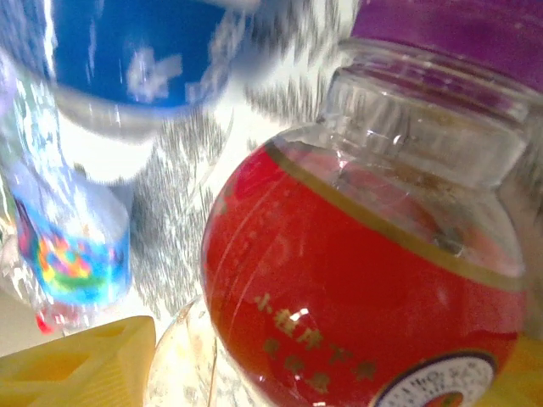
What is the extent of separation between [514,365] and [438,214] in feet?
0.114

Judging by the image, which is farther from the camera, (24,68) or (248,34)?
(248,34)

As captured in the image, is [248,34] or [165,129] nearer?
[248,34]

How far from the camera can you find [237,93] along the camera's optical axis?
114mm

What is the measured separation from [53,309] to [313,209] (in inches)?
7.26

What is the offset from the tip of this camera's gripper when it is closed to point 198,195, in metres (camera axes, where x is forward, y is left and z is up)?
(0.052, 0.034, 0.039)

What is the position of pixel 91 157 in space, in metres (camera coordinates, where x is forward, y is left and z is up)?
(0.106, 0.059, 0.015)

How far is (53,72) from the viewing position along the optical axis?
0.070 meters

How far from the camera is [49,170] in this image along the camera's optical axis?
141mm

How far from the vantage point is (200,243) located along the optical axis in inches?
6.09

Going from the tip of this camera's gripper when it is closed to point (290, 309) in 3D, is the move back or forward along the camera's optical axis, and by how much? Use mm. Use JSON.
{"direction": "back", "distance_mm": 35}

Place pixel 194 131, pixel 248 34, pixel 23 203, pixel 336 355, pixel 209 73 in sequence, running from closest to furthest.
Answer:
1. pixel 336 355
2. pixel 209 73
3. pixel 248 34
4. pixel 194 131
5. pixel 23 203

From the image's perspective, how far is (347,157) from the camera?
0.224 ft

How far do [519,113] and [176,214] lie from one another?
0.458ft

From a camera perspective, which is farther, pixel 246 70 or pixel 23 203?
pixel 23 203

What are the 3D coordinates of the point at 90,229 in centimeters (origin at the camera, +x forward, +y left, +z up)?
(14.7, 8.2, -1.2)

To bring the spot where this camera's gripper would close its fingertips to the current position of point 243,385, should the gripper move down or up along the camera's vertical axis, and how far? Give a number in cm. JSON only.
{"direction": "down", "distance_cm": 5.4}

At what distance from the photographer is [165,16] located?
6.5 cm

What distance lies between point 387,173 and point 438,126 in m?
0.013

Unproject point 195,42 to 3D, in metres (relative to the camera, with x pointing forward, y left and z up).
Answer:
(0.072, 0.017, 0.035)

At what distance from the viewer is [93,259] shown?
155 mm

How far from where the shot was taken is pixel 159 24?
66mm

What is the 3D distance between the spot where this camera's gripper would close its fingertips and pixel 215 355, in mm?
97

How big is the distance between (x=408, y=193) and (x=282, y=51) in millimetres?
60

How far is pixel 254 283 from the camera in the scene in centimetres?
6.3

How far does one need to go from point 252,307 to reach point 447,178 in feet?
0.152

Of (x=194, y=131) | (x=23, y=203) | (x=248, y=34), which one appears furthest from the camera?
(x=23, y=203)
